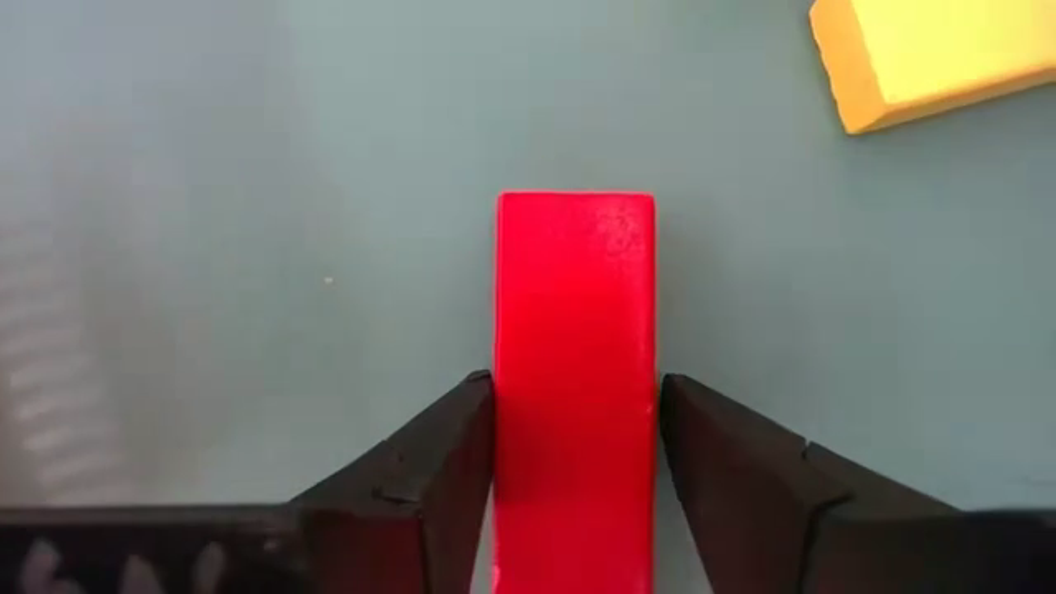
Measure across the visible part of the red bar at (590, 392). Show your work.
Actual size ≈ 2.6 cm
Edge pixels: (496, 392), (653, 393)
Apparent size = sqrt((653 - 496)^2 + (393 - 392)^2) = 157 px
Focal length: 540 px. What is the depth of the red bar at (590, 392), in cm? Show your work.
Distance = focal length * actual size / apparent size = 540 * 2.6 / 157 = 8.9 cm
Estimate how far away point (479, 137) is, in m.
0.11
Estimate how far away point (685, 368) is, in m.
0.11
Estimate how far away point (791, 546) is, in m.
0.06
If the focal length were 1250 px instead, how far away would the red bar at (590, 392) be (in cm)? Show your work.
Distance = focal length * actual size / apparent size = 1250 * 2.6 / 157 = 20.7 cm
